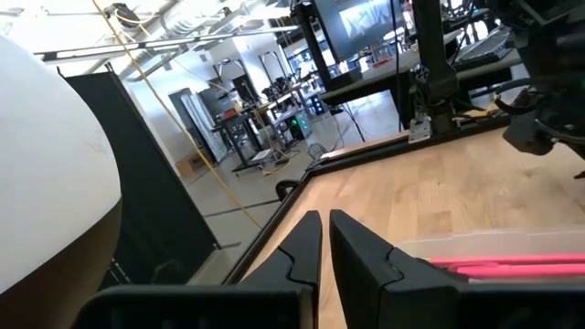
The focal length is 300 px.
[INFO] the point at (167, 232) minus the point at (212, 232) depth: -383 millimetres
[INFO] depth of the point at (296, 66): 4977 millimetres
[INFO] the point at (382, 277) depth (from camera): 61 millimetres
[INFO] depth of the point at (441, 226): 425 millimetres
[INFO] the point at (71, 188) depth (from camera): 139 millimetres
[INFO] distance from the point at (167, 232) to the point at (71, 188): 2600 millimetres
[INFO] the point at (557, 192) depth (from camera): 387 millimetres
